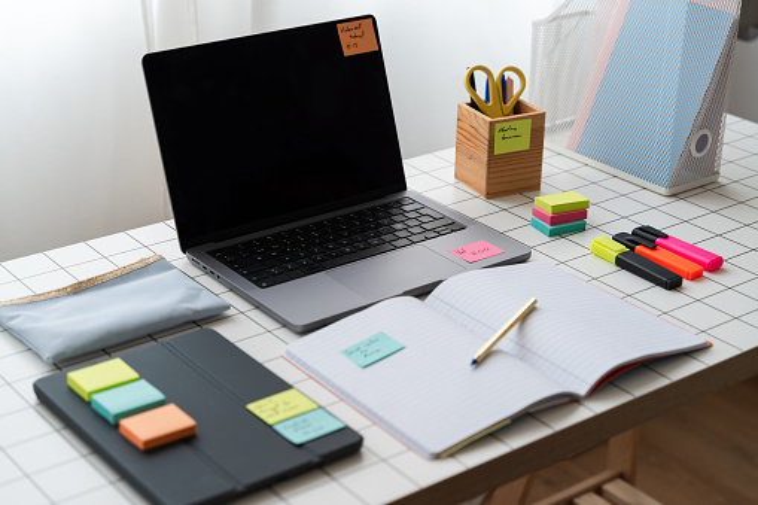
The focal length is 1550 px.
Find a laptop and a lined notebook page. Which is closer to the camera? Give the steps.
Laptop: pixel (301, 176), depth ≈ 157.3 cm
Lined notebook page: pixel (557, 321), depth ≈ 137.0 cm
Depths: 137.0 < 157.3
Closer to the camera: lined notebook page
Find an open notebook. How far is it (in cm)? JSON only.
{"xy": [454, 334], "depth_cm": 135.7}
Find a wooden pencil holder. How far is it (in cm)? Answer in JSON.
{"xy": [499, 149], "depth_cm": 164.2}
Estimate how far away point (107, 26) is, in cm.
212.5
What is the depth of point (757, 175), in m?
1.744
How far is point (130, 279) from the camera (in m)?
1.465
